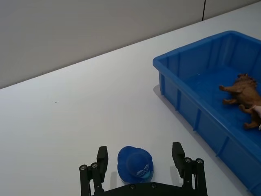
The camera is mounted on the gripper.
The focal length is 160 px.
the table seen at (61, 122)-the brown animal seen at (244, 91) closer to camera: The brown animal
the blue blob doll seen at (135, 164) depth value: 17.4 cm
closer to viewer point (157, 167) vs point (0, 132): Point (157, 167)
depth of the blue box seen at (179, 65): 29.3 cm
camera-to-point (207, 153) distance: 21.6 cm
